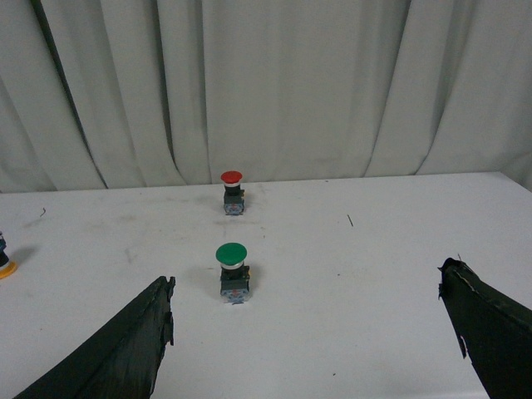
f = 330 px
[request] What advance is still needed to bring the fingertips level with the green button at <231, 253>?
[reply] Around 250 mm
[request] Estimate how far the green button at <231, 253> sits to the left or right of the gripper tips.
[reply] 53 mm to the left
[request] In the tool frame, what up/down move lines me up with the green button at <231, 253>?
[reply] 191 mm down
